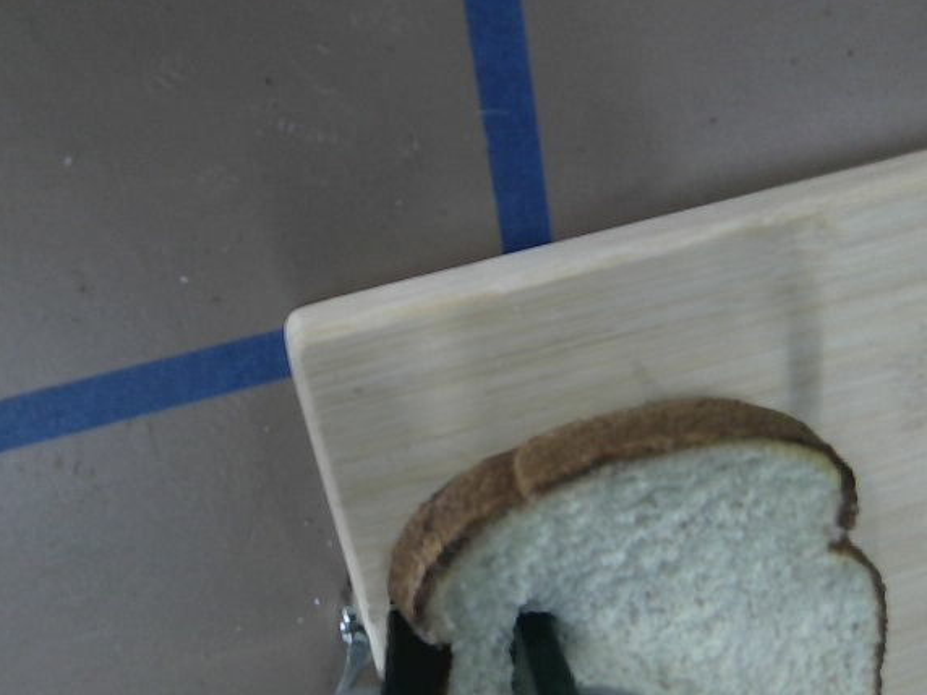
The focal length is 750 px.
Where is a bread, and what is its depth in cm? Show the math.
Location: (676, 528)
Edges: (389, 590), (880, 581)
Size in pixels = sqrt((880 - 389)**2 + (590 - 581)**2) = 491 px
Real size ~ 9.8 cm
Depth = focal length * real size / size in pixels = 750 * 9.8 / 491 = 15.0 cm
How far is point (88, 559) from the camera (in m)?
0.152
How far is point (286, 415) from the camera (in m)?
0.148
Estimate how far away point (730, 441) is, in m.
0.133
